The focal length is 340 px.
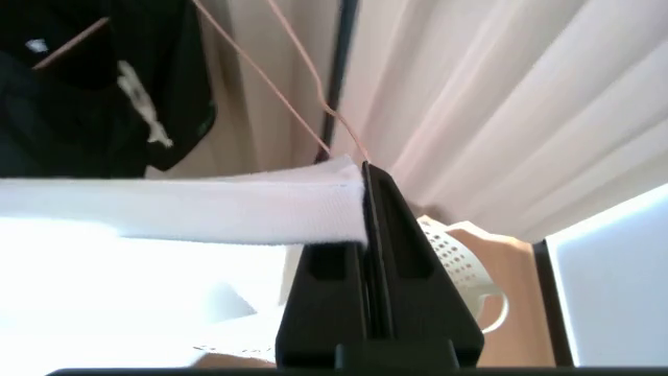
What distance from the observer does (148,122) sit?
0.537 metres

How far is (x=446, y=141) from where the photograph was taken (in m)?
0.945

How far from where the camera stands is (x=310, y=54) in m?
0.704

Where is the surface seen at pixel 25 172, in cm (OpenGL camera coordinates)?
(-37.4, 1.8, -40.3)

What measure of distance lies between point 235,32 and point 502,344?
1.343m

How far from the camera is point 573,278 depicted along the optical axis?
123.6 centimetres

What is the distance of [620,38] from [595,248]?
827 millimetres

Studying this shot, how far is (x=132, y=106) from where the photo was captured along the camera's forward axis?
49.1cm

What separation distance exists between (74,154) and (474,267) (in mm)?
1062

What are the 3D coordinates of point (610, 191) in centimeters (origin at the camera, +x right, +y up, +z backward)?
(85.4, -1.2, -105.1)

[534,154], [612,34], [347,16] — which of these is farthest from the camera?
[534,154]

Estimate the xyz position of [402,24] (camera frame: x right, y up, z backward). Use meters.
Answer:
(0.135, 0.327, -0.680)

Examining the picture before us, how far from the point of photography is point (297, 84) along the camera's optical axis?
803mm

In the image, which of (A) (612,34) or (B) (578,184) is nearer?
(A) (612,34)

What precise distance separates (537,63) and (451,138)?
0.295 metres

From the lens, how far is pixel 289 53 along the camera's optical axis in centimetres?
73.6

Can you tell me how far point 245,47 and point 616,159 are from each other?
0.993 m

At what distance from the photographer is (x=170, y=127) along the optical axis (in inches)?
24.41

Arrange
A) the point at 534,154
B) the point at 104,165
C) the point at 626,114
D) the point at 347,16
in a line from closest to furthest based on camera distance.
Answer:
1. the point at 347,16
2. the point at 104,165
3. the point at 626,114
4. the point at 534,154

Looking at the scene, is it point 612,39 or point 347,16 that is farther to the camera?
point 612,39

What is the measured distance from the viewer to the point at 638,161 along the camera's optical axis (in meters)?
0.922

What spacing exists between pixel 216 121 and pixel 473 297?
0.934m
